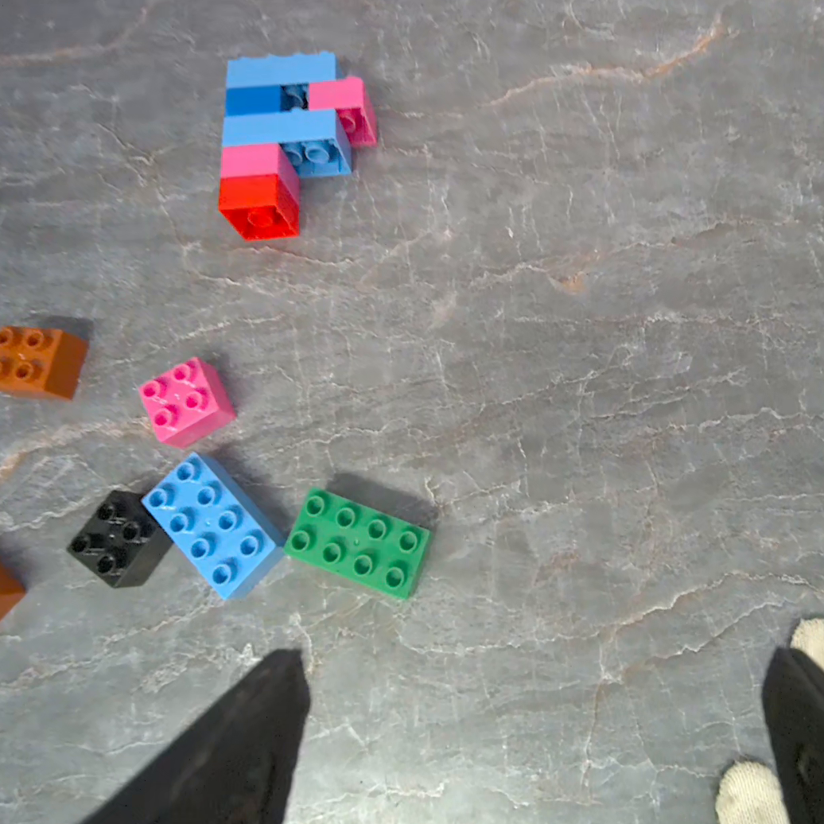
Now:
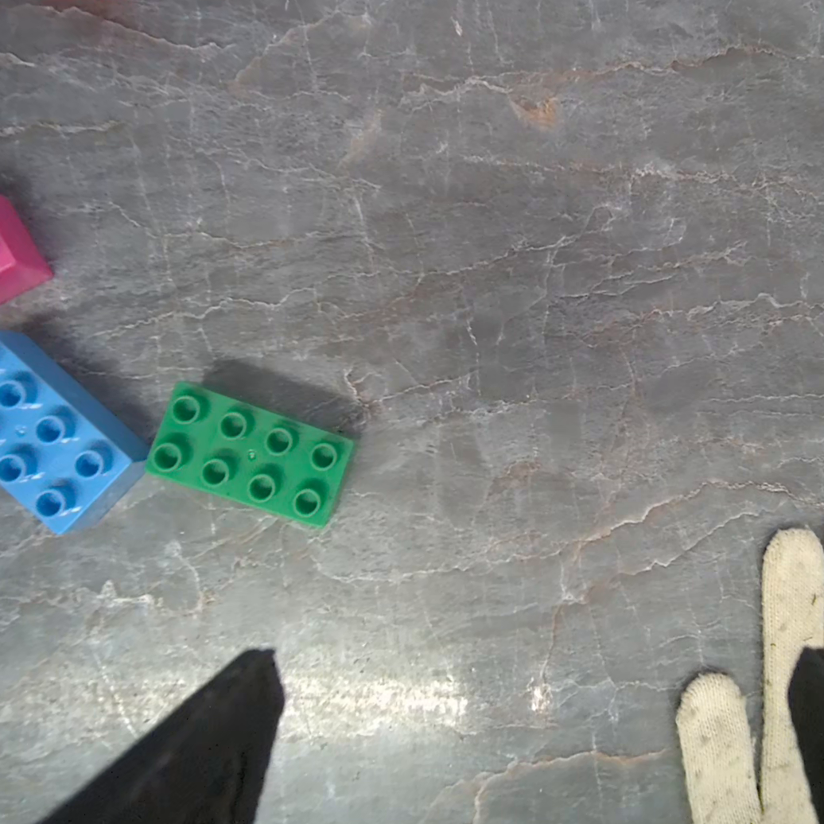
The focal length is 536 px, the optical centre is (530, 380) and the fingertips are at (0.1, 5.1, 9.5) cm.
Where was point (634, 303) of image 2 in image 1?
[652, 420]
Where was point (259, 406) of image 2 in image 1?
[364, 505]
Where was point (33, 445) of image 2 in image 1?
[215, 532]
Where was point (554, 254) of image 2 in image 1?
[585, 384]
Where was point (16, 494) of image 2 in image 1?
[199, 568]
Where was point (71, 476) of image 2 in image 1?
[236, 555]
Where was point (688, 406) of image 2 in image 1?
[705, 505]
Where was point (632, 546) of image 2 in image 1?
[663, 631]
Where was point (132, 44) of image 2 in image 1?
[298, 265]
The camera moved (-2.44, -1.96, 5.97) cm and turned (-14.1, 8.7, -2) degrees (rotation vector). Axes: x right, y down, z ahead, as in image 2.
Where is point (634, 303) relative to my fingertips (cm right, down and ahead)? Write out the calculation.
Match in image 1: (652, 420)
Lens distortion: small
With the camera's turn undone = (652, 420) rotated by (14.1, -8.7, 2) degrees = (570, 290)
Disparity in x = 570 - 634 = -64 px
Pixels from centre = 570 - 530 = 40 px
Depth = (focal length · move right - pixels from centre · move ahead) / disparity = (536 · (-2.44) - 40 · 5.97) / (-64) = (-1307.84 - 238.8) / (-64) = -1546.64 / (-64) = 24.2 cm
Right of the camera ≈ 4.7 cm
Down from the camera ≈ -3.2 cm
From the fingertips = (right, down, depth) - fingertips = (4.7, -3.2, 24.2) - (0.1, 5.1, 9.5) = (4.6, -8.3, 14.7) cm
Would the fingertips close on that exact spot? no
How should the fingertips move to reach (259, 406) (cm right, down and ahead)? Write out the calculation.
Match in image 1: (364, 505)
Lens distortion: small, but non-square pixels can throw off triangulation
Depth by eye ≈ 21.1 cm
Right of the camera = (x - centre x) · depth / focal length = (259 - 530) · 21.1 / 536 = -10.7 cm
Down from the camera = (y - centre y) · depth / focal length = (406 - 380) · 21.1 / 536 = 1.0 cm
From the fingertips = (right, down, depth) - fingertips = (-10.7, 1.0, 21.1) - (0.1, 5.1, 9.5) = (-10.8, -4.1, 11.6) cm
Would the fingertips close on that exact spot? no
